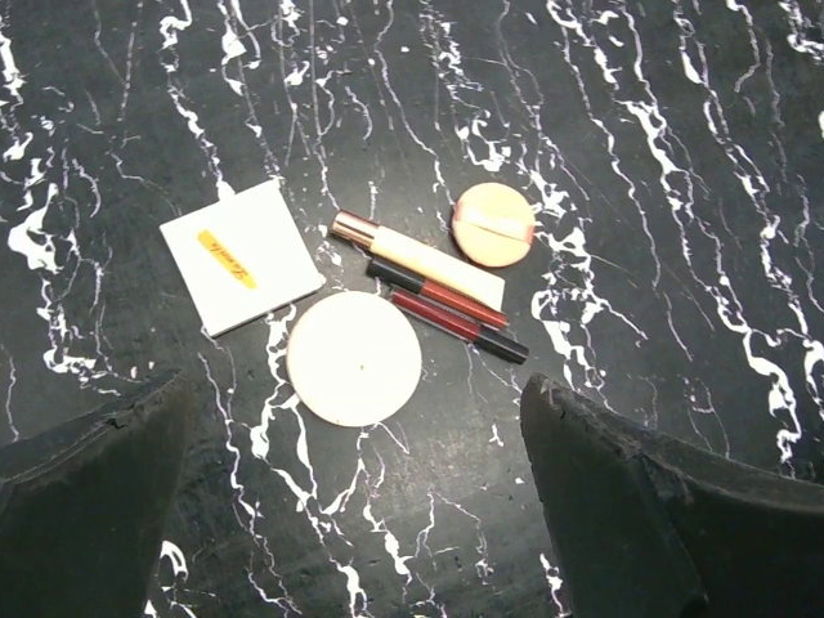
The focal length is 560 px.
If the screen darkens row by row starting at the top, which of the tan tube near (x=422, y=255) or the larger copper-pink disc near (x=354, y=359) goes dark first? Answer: The tan tube
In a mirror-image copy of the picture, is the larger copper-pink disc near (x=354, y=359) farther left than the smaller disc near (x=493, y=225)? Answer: No
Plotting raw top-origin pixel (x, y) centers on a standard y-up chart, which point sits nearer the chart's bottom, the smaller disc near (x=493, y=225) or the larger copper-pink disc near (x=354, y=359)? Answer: The smaller disc
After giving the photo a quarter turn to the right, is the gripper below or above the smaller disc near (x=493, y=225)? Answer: Above
